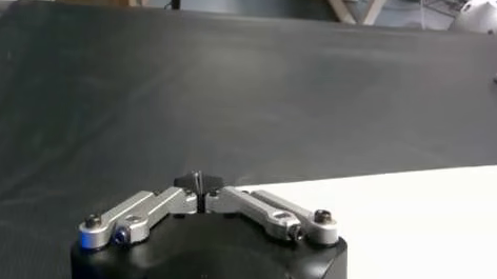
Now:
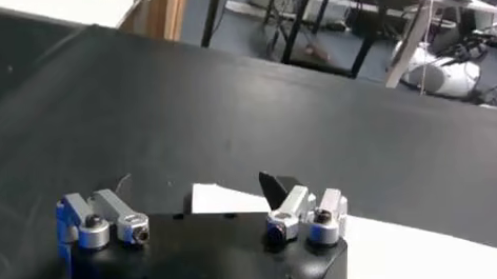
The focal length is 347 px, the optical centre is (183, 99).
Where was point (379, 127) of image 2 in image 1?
[426, 104]
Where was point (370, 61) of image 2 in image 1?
out of view
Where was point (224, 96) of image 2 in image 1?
[215, 93]
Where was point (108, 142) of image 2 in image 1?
[52, 231]
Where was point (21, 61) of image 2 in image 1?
out of view
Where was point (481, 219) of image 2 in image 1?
out of view
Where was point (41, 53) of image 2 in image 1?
out of view
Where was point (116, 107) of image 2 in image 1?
[60, 153]
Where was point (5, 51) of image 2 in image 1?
out of view
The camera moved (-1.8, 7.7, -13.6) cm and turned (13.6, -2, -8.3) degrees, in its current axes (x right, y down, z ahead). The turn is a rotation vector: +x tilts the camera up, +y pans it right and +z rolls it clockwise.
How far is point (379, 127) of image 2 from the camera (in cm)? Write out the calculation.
In image 1: (426, 104)
Lens distortion: small
With the camera's turn undone = (426, 104) rotated by (-13.6, 2, 8.3) degrees = (447, 229)
Disparity in y = 229 - 127 = 102 px
Pixels from centre = 229 - 99 = 130 px
Depth = (focal length * move down - pixels from centre * move ahead) / disparity = (347 * 7.7 - 130 * (-13.6)) / 102 = (2671.9 - (-1768)) / 102 = 4439.9 / 102 = 43.5 cm
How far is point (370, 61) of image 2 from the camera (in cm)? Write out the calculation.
In image 1: out of view, so can't triangulate
Depth by eye: about 294.8 cm
